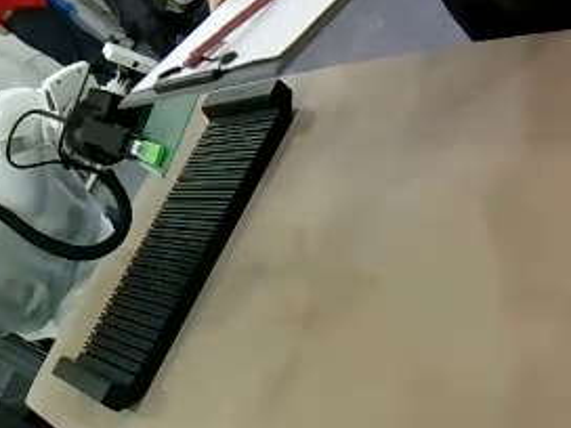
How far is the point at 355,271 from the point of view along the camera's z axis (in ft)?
2.48

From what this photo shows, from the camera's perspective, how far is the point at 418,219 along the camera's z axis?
73.4cm

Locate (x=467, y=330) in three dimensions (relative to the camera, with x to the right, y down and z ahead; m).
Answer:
(0.153, 0.094, 0.614)

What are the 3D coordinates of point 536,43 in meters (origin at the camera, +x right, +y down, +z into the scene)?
(0.263, -0.181, 0.750)

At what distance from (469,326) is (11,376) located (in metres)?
1.63

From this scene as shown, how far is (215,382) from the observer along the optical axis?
2.667ft

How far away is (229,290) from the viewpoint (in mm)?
892

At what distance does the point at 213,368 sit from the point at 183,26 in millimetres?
3509

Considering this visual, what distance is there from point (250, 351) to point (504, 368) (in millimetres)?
318

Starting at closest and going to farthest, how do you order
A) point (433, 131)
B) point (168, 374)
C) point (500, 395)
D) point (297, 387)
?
point (500, 395), point (297, 387), point (433, 131), point (168, 374)

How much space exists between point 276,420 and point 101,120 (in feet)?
1.35

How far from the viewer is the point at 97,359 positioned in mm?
974

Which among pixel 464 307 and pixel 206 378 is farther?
pixel 206 378

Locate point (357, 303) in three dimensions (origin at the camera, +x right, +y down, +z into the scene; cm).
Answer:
(7.1, 8.5, 72.9)

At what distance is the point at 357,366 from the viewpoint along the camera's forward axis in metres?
0.68

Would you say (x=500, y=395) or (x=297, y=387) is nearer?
(x=500, y=395)

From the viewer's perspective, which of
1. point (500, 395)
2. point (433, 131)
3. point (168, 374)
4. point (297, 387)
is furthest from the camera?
point (168, 374)

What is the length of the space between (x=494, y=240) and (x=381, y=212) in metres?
0.16

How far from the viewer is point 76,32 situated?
3.67 meters

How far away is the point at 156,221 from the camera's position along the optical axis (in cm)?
107.8

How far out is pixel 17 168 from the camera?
947 mm

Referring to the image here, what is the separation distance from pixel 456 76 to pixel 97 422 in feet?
2.03
